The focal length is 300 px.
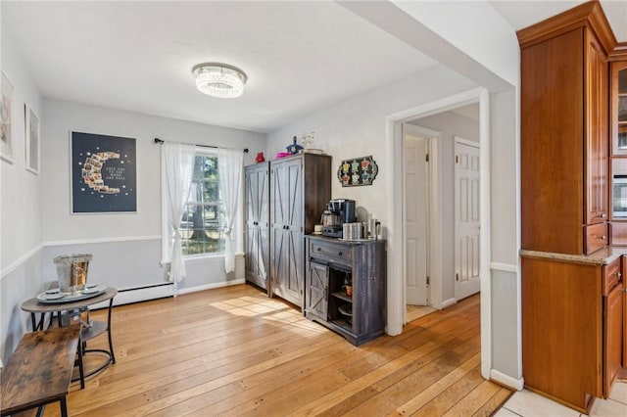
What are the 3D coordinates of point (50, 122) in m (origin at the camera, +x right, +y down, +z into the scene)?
(-3.07, -1.00, 3.48)

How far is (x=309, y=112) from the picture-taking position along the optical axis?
13.0 ft

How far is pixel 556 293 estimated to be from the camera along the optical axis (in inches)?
77.1

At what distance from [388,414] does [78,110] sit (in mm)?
4526

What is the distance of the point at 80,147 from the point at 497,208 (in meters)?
4.51

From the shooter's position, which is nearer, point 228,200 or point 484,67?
point 484,67

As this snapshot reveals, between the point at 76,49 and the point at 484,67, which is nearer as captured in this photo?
the point at 484,67

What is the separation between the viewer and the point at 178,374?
2.32 metres

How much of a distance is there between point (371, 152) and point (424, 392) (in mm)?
2189

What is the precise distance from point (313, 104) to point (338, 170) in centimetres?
88

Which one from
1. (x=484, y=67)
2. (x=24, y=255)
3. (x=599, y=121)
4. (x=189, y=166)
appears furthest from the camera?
(x=189, y=166)

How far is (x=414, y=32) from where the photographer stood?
54.5 inches

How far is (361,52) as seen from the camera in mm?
2385

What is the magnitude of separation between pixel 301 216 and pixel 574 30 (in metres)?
2.77

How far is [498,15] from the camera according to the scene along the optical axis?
1857mm

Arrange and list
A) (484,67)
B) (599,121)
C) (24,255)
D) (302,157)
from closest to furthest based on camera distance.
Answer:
(484,67)
(599,121)
(24,255)
(302,157)

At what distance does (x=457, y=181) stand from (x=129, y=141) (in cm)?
436

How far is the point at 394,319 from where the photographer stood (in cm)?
296

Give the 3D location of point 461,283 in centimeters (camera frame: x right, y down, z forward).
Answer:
(200, 101, 401)

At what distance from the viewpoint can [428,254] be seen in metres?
3.77

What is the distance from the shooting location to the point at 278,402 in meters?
1.99

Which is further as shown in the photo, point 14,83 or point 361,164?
point 361,164

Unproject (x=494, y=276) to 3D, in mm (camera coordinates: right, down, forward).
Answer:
(1327, 500, 2189)
